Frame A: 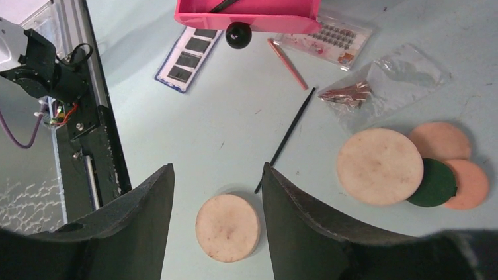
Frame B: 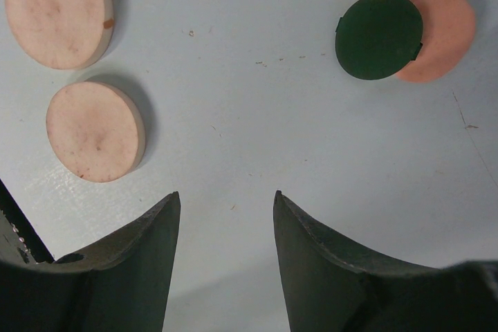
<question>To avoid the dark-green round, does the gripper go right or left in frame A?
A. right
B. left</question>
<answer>B.</answer>
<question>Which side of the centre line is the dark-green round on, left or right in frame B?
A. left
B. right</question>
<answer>B.</answer>
